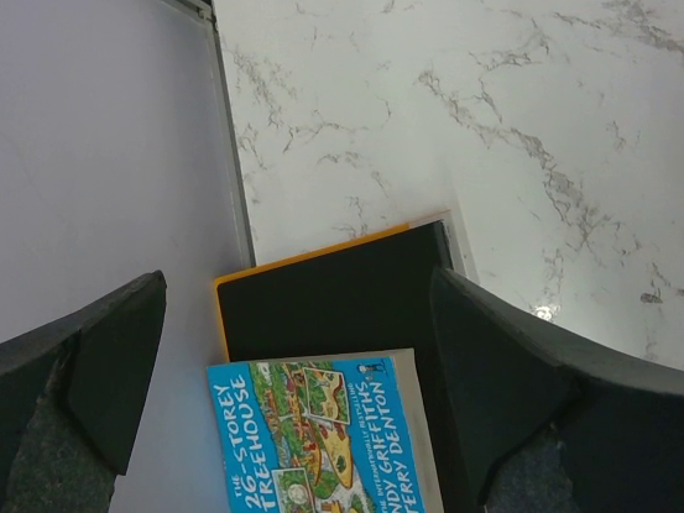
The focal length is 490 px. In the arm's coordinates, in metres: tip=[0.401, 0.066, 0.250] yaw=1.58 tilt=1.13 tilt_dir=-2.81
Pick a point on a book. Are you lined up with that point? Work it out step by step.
Book: at (325, 434)
Going straight down, the gripper lands at: (486, 287)
Offset right in the image ≈ -0.111 m
Offset up in the image ≈ -0.107 m
Image right, in the arm's axes = (cos(yaw), sin(yaw)) = (cos(1.58), sin(1.58)) = (-0.009, 1.000)
Image up, in the arm's axes = (-sin(yaw), cos(yaw)) = (-1.000, -0.009)
Move = offset right × image right + offset up × image up = -0.111 × (-0.009, 1.000) + (-0.107) × (-1.000, -0.009) = (0.108, -0.110) m
New position = tip + move = (0.401, 0.066) + (0.108, -0.110) = (0.509, -0.044) m
Length of the move = √(0.108² + (-0.110)²) = 0.154 m
Lined up (within 0.02 m)? 0.154 ≥ 0.02, so no
